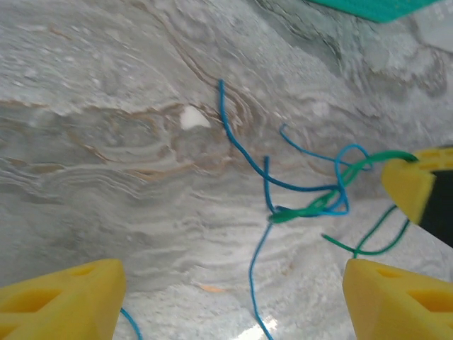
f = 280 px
**am i left of the teal basket at [379, 10]
(yes/no)**
Yes.

**How far ahead along the tool axis is the teal basket at [379, 10] from the TCP? Use cm. No need to be exact. Don't use digits.**
Thirty-one centimetres.

